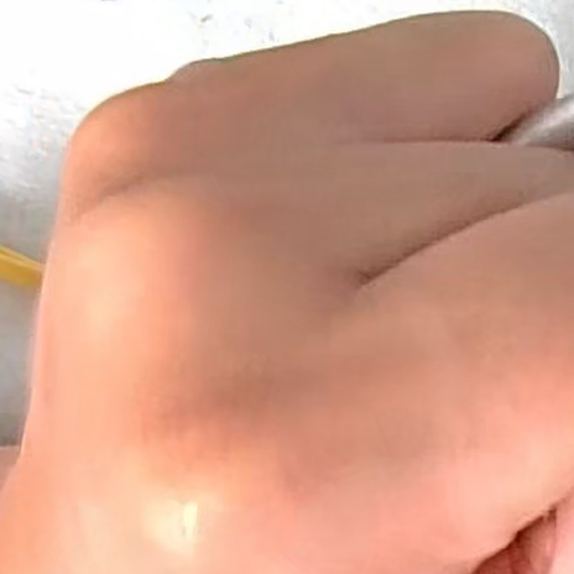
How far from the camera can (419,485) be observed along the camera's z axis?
2.67 inches

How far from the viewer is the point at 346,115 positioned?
0.093m

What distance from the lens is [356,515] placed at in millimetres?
68

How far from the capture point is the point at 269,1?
1.109 feet

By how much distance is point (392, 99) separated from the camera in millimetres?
95

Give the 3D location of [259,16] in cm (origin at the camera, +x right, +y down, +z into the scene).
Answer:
(-1.0, -10.1, 33.8)

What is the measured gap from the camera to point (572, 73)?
0.317 metres

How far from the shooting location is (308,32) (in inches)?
13.19

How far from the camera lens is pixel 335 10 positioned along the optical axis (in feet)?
1.095

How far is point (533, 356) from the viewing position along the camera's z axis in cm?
6.7
